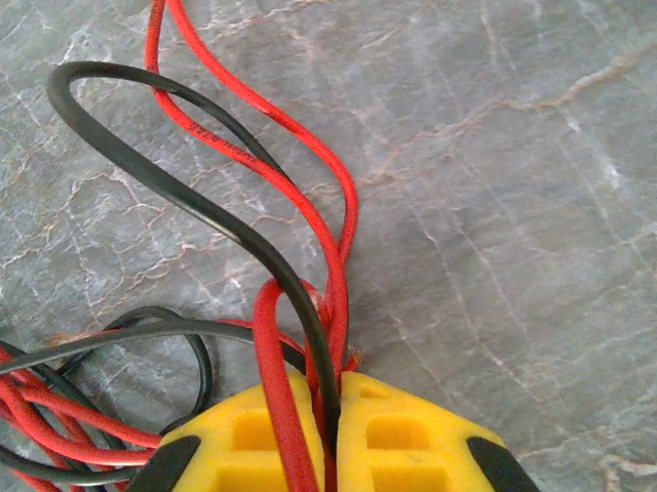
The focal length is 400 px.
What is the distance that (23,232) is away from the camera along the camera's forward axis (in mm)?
131

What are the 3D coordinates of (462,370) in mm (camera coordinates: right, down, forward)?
(33, 32, 101)

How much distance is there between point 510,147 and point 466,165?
0.038 feet

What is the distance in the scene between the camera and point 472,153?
0.102 metres

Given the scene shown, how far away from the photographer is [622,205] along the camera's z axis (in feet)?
0.310

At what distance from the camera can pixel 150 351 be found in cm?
12.0

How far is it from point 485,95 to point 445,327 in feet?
0.197

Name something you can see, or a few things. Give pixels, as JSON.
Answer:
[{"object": "cables", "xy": [269, 349]}]

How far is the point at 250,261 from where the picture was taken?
0.114 meters

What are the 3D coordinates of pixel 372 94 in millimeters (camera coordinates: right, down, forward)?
(11, -40, 108)

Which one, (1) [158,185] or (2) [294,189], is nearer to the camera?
(1) [158,185]

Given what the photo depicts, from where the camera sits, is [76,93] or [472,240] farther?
[76,93]

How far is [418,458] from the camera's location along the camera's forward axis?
2.31 inches

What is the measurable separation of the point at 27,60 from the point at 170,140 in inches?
2.45

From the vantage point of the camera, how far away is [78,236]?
12.6cm

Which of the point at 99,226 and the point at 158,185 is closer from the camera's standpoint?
the point at 158,185

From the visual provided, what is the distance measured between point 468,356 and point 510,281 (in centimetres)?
2.2

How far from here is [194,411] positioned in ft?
0.374
